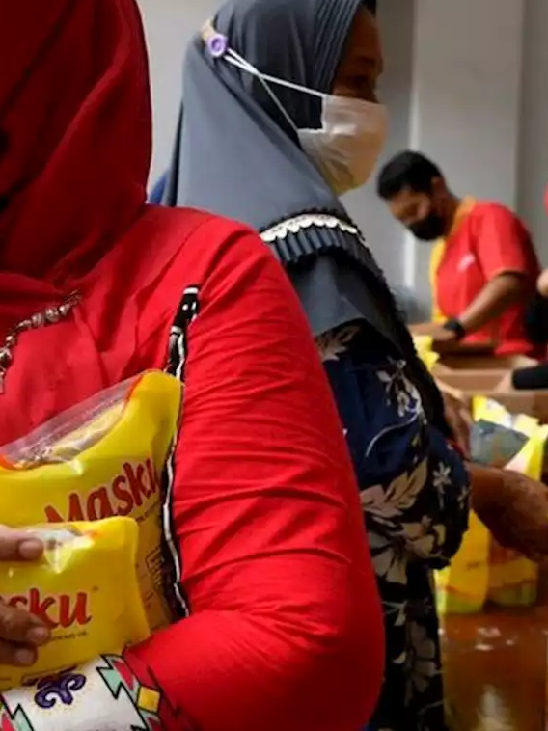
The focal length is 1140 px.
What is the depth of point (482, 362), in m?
3.40
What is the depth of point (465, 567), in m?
1.65
